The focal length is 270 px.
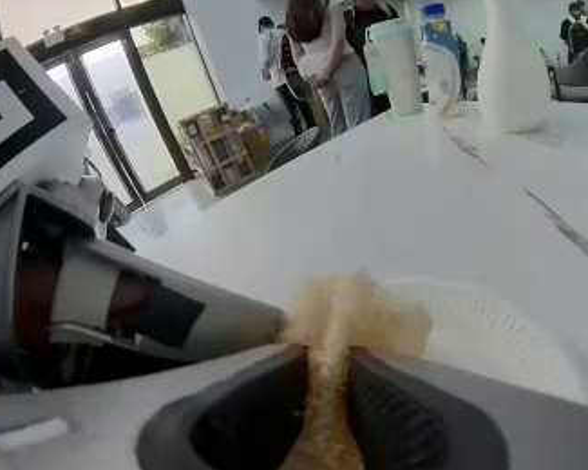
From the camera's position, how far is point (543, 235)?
14.3 centimetres

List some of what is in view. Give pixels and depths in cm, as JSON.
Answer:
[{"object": "plate", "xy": [498, 331], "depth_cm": 10.7}]

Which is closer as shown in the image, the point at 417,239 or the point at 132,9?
the point at 417,239

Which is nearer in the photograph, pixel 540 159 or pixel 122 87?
pixel 540 159

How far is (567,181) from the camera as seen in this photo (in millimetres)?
171

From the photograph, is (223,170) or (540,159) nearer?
(540,159)

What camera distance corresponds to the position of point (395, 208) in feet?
0.783

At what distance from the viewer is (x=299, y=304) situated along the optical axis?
12.9 cm

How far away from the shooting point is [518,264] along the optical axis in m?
0.137

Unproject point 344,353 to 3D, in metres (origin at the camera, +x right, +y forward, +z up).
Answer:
(0.020, 0.108, -0.049)

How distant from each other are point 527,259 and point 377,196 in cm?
15.7

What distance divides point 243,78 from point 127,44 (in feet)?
5.826

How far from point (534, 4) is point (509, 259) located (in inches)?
250.52

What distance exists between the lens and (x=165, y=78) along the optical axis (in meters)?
3.502

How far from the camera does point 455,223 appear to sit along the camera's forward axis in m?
0.192

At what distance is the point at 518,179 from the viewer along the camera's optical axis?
20.1 cm

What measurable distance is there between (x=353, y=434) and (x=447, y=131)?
16.05 inches

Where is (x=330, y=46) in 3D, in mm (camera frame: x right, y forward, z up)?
(182, 1322, 1066)
